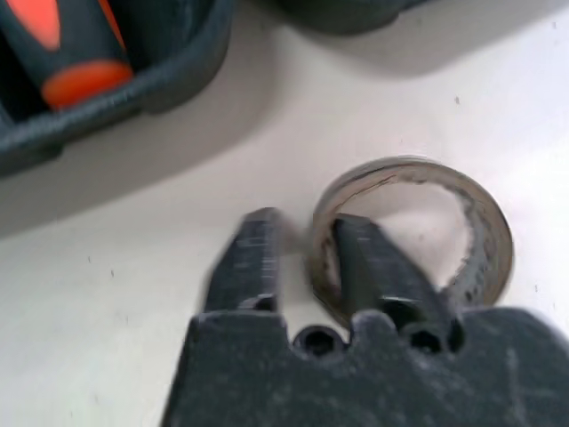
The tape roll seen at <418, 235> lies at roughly 11.4cm from the camera.
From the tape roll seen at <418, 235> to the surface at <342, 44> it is 6.8cm.
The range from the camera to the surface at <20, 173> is 11.3cm.
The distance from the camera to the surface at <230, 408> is 4.4cm.
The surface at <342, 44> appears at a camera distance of 11.7cm.
